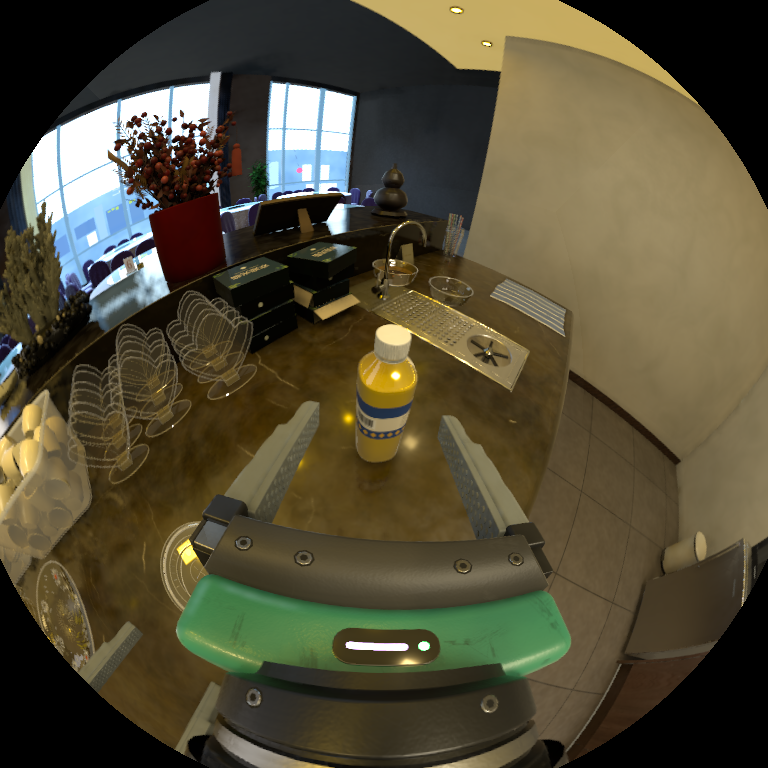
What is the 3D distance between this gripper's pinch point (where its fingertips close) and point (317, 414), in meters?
0.041

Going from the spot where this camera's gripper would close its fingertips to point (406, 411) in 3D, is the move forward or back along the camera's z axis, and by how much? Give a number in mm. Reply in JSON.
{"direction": "forward", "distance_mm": 112}

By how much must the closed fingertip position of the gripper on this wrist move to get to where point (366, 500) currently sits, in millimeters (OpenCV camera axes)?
(-21, 132, 150)

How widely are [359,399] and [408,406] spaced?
0.053 metres

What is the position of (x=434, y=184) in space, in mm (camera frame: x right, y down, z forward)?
(1534, -6059, 5953)

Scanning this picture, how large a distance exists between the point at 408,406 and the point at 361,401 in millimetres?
51

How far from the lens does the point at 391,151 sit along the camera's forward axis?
590.0 centimetres

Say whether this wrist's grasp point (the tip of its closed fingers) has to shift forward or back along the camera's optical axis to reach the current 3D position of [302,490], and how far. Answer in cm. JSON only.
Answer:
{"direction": "forward", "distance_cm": 14.8}

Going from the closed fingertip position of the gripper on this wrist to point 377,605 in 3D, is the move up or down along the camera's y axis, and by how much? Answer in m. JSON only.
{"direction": "down", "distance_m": 0.020}

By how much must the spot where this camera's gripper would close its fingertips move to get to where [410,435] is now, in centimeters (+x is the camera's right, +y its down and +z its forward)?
(4.5, 5.7, 22.9)

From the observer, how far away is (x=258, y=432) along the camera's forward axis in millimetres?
366

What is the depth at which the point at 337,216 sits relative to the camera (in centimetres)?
82.9

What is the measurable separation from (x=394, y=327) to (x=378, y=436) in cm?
13.3

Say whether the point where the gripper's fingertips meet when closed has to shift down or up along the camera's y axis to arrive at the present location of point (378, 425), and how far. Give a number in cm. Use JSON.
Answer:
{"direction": "down", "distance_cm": 2.2}

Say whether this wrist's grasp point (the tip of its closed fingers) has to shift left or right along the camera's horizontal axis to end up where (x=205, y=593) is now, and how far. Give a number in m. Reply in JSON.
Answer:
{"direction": "left", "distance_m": 0.033}

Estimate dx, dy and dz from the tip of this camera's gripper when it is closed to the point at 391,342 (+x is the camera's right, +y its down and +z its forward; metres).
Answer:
(0.009, -0.061, 0.054)

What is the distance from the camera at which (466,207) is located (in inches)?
230.99

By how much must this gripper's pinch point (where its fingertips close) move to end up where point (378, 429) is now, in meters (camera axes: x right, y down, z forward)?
(-0.004, 0.028, 0.122)

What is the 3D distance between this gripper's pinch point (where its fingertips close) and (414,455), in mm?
227

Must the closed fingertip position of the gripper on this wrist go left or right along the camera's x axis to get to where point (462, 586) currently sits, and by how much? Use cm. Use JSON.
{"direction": "right", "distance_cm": 2.0}
